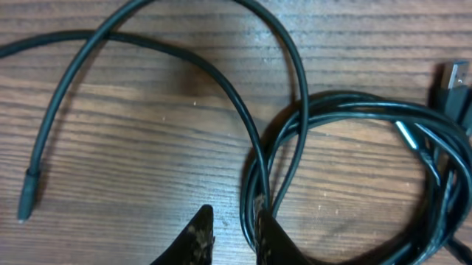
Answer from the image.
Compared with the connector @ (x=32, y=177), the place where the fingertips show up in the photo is lower.
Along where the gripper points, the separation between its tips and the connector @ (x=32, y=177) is 3 centimeters.
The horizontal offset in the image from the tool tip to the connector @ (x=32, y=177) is 11 centimeters left.
